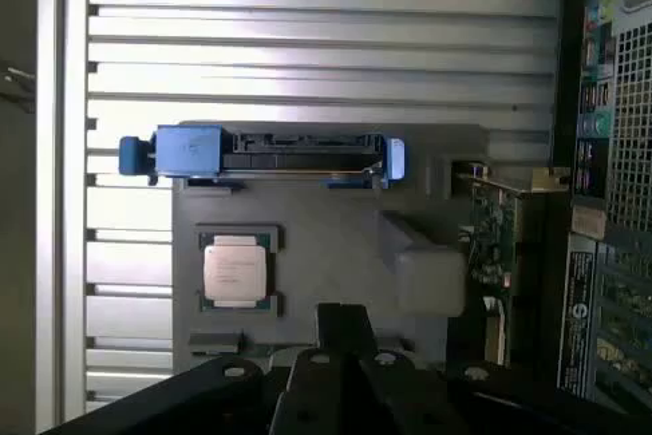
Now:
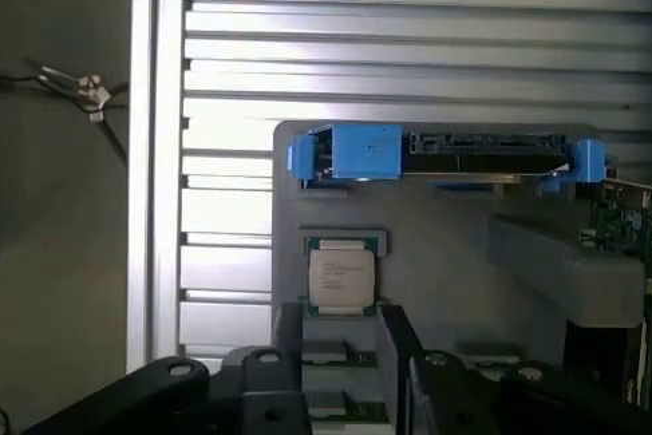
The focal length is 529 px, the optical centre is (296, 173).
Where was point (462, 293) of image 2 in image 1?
[355, 287]
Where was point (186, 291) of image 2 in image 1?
[95, 285]
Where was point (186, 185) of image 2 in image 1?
[94, 183]
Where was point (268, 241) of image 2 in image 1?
[170, 237]
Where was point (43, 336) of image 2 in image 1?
[13, 335]
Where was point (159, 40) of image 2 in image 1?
[66, 45]
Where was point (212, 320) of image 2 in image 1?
[118, 313]
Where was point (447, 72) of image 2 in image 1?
[341, 74]
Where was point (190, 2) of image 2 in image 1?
[95, 7]
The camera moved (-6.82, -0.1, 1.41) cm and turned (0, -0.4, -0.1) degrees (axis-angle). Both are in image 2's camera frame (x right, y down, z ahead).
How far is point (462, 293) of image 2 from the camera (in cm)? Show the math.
Same point in image 1: (355, 287)
Lens distortion: small
Corrected for the turn = (355, 287) rotated by (0, 0.4, 0.1) degrees = (359, 287)
Shift in x = 359 - 462 = -103 px
Pixels from centre = 359 - 296 = 63 px
Depth = (focal length × move right - pixels from centre × move ahead) / shift = (529 × (-6.82) - 63 × 1.41) / (-103) = (-3607.78 - 88.83) / (-103) = -3696.61 / (-103) = 35.9 cm
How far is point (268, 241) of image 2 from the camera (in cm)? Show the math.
Same point in image 1: (170, 237)
Lens distortion: small
Corrected for the turn = (170, 237) rotated by (0, 0.4, 0.1) degrees = (174, 237)
Shift in x = 174 - 268 = -94 px
Pixels from centre = 174 - 296 = -122 px
Depth = (focal length × move right - pixels from centre × move ahead) / shift = (529 × (-6.82) - (-122) × 1.41) / (-94) = (-3607.78 - (-172.02)) / (-94) = -3435.76 / (-94) = 36.6 cm
